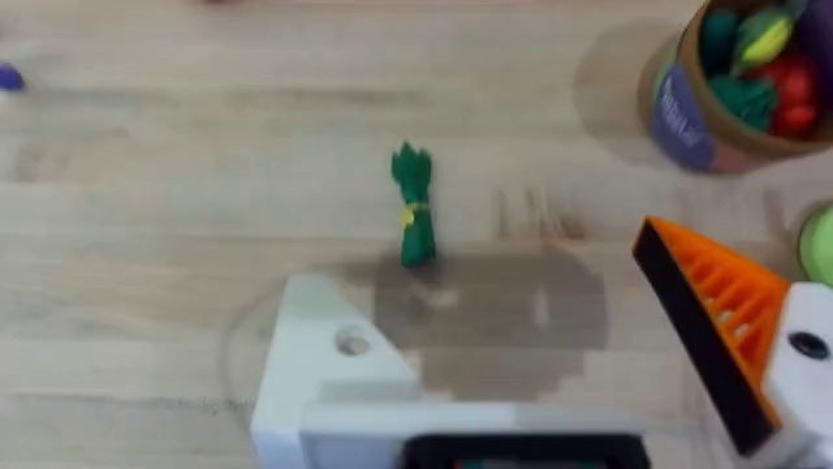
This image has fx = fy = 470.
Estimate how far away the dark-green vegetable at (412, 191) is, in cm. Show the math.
Physical size ~ 11.1 cm
Endpoints: (409, 143), (417, 265)
Size in the image = sqrt((417 - 409)**2 + (265 - 143)**2) = 122 px
Distance from the camera = focal length * physical size / size in the image = 470 * 11.1 / 122 = 42.8 cm
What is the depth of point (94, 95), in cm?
45.4
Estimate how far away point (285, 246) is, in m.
0.412
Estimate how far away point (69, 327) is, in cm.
40.2
